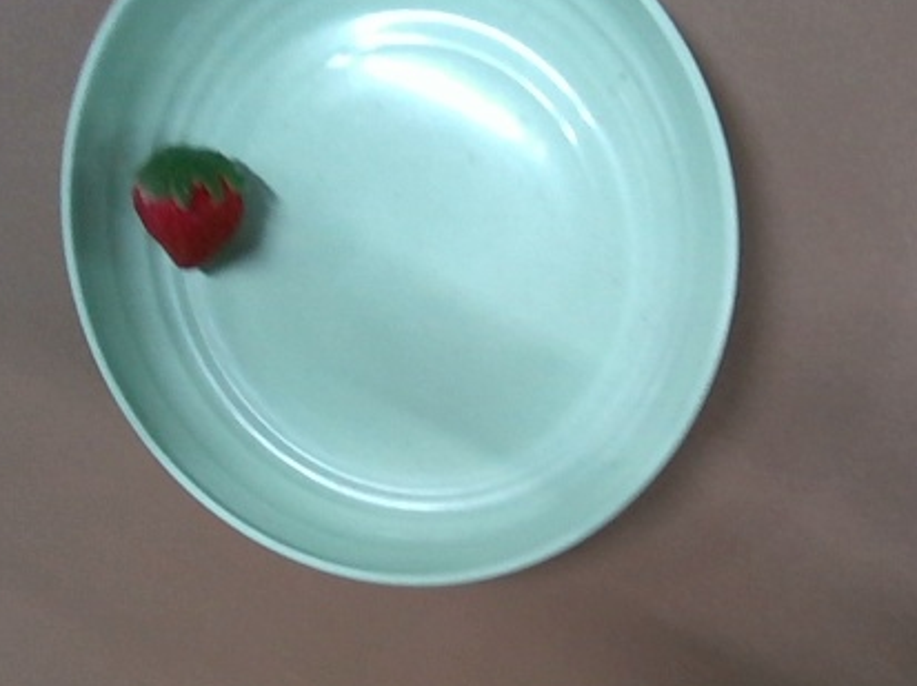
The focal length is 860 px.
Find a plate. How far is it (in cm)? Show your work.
Position in the image: (414, 56)
Opposite edges: (65, 241), (738, 241)
Span in the image = 738 - 65 = 673 px
True span ≈ 19.7 cm
Distance from the camera = focal length × true span / span in the image = 860 × 19.7 / 673 = 25.2 cm
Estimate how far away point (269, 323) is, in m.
0.275
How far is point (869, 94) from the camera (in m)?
0.233
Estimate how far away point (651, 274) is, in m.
0.246
